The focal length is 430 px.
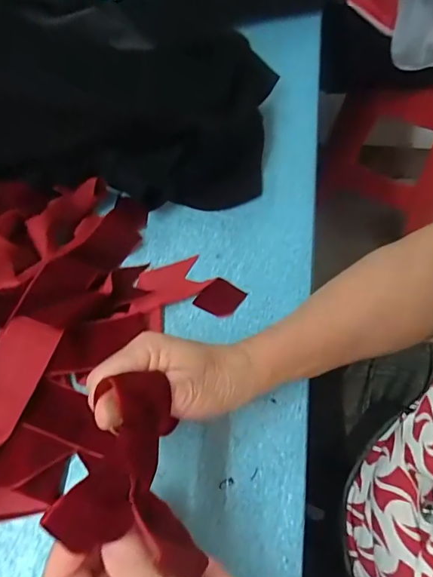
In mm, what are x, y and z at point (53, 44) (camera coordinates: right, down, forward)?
(-140, -208, 376)

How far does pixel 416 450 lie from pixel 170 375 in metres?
0.177

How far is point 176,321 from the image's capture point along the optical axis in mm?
369

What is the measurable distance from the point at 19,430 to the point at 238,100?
0.347m

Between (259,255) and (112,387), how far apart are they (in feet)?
0.676

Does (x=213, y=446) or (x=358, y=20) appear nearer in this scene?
(x=213, y=446)

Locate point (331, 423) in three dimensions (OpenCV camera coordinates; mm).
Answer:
(133, 156, 491)

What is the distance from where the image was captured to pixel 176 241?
405 mm

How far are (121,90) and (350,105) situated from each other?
62.4cm

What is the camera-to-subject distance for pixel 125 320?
14.15 inches

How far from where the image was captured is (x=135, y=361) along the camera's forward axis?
267mm

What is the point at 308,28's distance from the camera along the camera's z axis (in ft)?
1.774

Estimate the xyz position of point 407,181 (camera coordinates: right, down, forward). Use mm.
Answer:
(647, -361, 1454)

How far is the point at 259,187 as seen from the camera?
42.2 cm

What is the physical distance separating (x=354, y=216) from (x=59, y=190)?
0.975 m

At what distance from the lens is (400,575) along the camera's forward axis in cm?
29.8

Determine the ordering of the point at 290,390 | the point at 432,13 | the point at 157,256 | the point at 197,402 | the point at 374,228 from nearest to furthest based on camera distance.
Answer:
the point at 197,402
the point at 290,390
the point at 157,256
the point at 432,13
the point at 374,228

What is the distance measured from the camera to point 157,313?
369 millimetres

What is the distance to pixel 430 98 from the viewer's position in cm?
84.4

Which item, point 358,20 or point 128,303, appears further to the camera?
point 358,20

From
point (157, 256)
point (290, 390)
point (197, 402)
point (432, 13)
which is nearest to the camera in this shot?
point (197, 402)

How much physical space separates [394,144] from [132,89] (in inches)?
49.65

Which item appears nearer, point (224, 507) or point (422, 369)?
point (224, 507)
